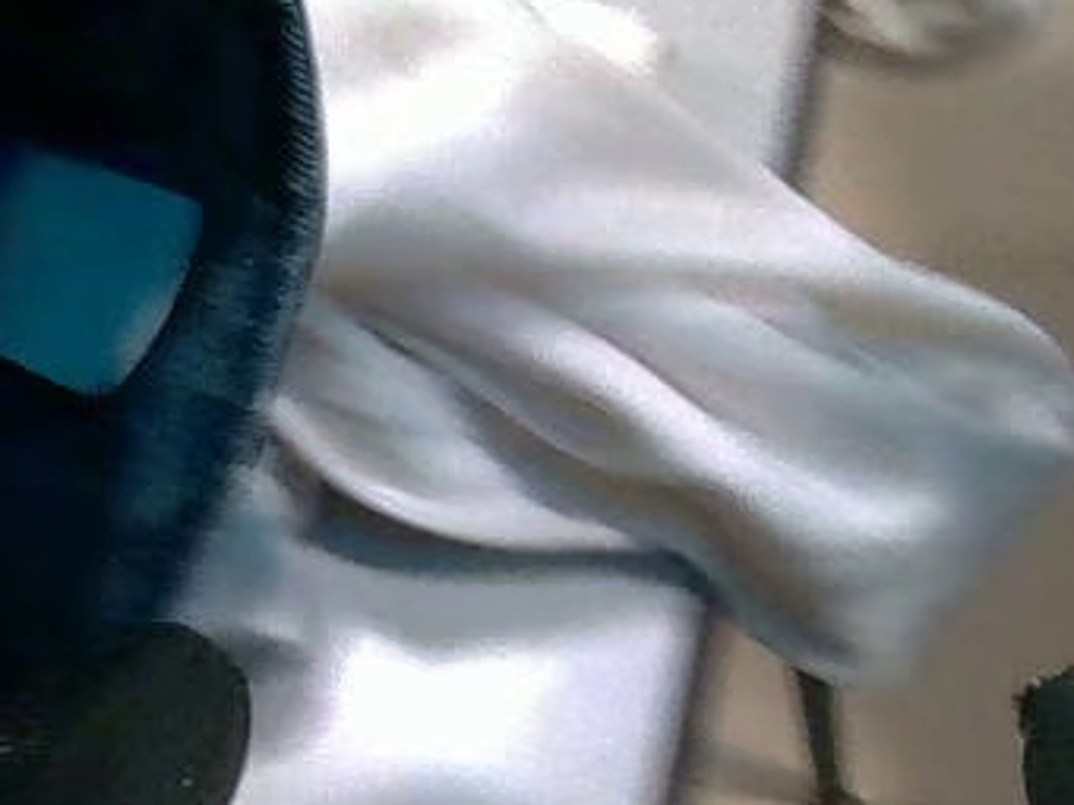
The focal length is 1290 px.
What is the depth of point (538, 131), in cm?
15.2
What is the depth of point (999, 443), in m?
0.160
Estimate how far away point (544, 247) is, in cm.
15.1
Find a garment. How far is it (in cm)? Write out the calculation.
Position in the image: (585, 336)
Endpoints: (378, 511), (684, 117)
Size in the image = √((684 − 378)² + (511 − 117)²) = 499 px
True size ≈ 6.2 cm
Depth = focal length × true size ÷ size in the image = 1290 × 6.2 ÷ 499 = 16.0 cm
